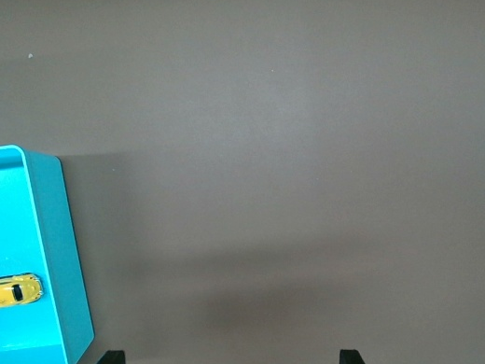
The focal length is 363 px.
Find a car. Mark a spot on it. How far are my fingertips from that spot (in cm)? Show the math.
Where the fingertips would meet: pixel (233, 356), depth: about 16.4 cm
Car: pixel (5, 292), depth: about 53.8 cm
Ahead = object depth - fingertip depth = 53.8 - 16.4 = 37.4 cm
Right of the fingertips: about -36.7 cm
Down from the fingertips: about 4.7 cm
Distance = sqrt(ahead^2 + right^2 + down^2) = sqrt(37.4^2 + (-36.7)^2 + 4.7^2) = 52.6 cm
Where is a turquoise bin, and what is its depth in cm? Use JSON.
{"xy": [58, 263], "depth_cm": 49.6}
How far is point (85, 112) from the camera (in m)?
0.54
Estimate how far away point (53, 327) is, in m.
0.59
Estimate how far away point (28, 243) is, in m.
0.57
